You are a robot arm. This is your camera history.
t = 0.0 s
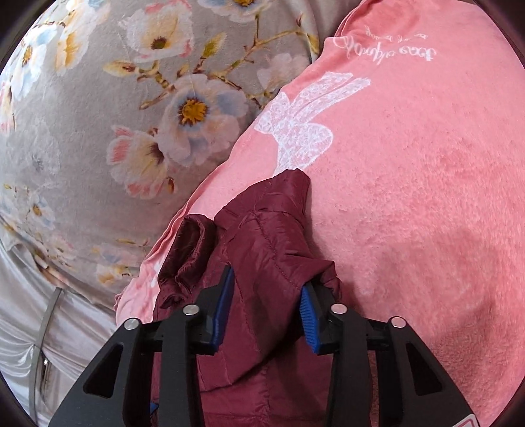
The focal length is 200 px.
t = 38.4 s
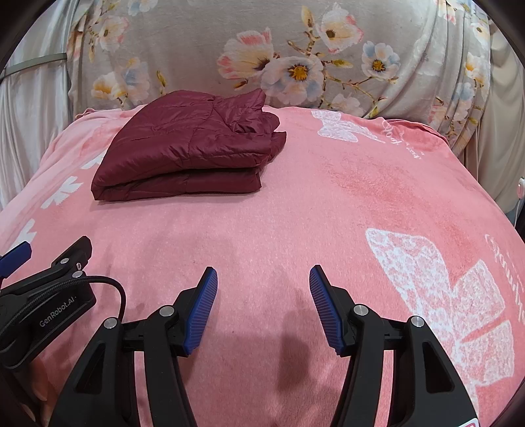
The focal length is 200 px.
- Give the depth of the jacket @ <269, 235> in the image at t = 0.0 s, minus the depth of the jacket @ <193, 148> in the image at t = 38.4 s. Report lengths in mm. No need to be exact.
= -42
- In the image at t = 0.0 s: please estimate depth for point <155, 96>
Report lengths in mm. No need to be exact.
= 320
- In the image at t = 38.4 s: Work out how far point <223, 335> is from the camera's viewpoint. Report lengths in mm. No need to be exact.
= 120
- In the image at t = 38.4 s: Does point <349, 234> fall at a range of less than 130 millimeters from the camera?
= No.
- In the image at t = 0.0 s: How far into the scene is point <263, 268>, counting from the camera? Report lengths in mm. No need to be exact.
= 131
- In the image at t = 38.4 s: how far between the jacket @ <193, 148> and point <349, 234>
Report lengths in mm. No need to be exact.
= 183
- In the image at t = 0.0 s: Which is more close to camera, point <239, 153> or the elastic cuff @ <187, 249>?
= elastic cuff @ <187, 249>
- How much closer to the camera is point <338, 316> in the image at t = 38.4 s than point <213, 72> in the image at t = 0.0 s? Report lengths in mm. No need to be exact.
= 266
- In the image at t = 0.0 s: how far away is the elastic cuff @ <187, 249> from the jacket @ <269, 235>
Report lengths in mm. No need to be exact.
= 256
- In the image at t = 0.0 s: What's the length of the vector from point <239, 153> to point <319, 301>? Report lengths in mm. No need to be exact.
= 401
